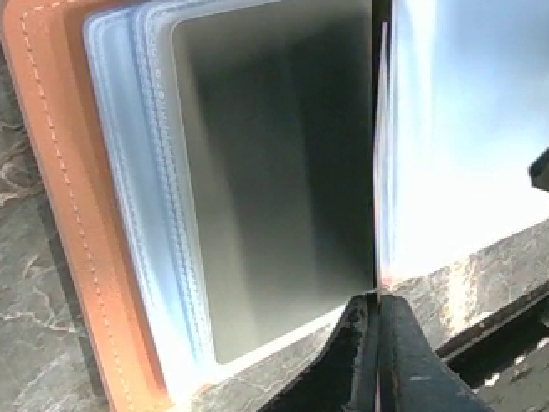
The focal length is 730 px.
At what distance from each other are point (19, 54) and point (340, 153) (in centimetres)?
7.2

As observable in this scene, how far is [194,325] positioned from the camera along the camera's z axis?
175mm

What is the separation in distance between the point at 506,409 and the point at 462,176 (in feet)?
0.48

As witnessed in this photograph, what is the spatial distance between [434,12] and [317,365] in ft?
0.34

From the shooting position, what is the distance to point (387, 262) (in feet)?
0.69

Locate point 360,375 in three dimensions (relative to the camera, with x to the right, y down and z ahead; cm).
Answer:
(1.2, 2.3, 9.7)

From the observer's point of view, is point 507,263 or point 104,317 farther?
point 507,263

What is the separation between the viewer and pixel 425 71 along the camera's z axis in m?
0.18

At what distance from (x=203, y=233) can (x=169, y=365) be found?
0.04 metres

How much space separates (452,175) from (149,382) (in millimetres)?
98

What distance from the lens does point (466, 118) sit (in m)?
0.19

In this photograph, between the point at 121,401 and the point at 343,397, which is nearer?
the point at 343,397

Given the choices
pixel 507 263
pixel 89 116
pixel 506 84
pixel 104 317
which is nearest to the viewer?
pixel 89 116

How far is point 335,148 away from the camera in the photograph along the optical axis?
0.556 feet

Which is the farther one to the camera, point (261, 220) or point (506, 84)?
point (506, 84)

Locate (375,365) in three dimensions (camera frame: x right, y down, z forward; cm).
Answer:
(1.5, 2.3, 10.2)

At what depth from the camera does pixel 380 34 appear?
0.17 metres

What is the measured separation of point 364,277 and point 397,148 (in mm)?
36

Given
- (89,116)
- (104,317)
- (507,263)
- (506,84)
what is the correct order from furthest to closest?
(507,263), (506,84), (104,317), (89,116)

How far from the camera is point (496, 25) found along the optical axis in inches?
7.16

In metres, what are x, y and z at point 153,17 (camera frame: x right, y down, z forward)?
(-0.021, -0.034, 0.135)

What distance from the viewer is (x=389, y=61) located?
0.17 meters

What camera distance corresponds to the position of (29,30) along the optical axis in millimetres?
132
